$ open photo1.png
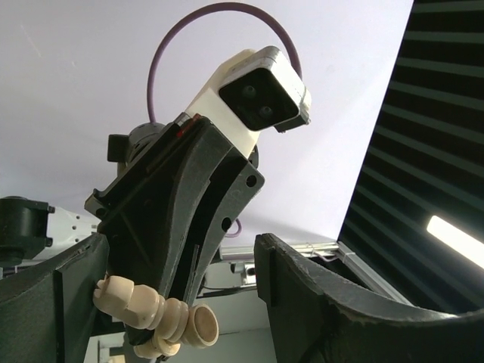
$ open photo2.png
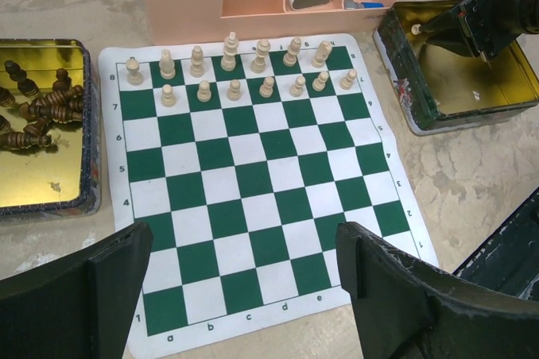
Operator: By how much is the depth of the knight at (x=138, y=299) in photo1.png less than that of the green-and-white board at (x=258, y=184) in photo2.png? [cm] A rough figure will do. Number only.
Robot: 25
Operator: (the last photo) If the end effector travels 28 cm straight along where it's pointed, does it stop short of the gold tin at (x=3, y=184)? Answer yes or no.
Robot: No
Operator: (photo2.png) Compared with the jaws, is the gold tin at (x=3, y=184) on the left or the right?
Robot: left
